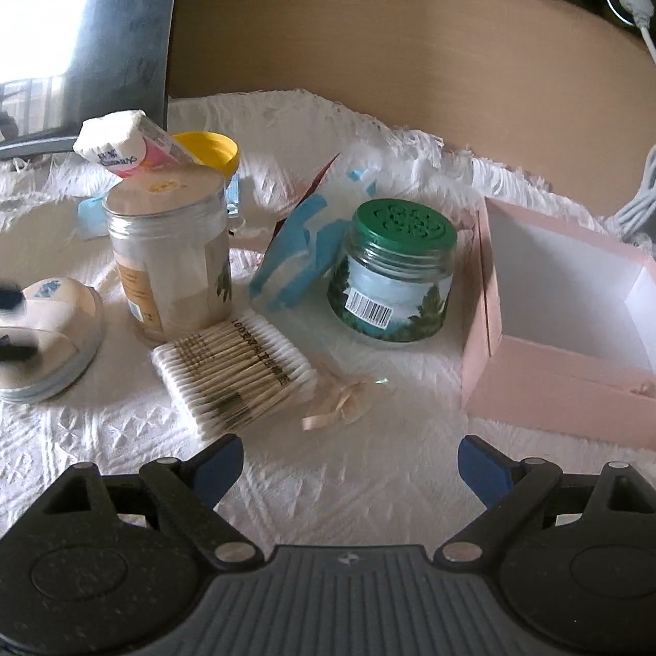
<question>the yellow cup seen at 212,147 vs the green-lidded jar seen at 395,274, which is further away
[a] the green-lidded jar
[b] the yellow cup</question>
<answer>b</answer>
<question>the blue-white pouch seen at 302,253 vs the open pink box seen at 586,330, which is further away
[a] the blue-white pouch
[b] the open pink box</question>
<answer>b</answer>
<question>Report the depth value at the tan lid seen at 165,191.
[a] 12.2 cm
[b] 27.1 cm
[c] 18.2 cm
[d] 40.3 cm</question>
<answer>c</answer>
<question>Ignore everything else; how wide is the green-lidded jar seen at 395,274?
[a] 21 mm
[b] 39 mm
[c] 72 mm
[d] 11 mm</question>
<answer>c</answer>
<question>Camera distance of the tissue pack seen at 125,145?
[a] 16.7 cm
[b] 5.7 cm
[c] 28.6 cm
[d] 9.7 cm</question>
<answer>a</answer>
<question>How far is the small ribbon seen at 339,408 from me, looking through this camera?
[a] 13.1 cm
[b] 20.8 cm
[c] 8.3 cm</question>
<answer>b</answer>
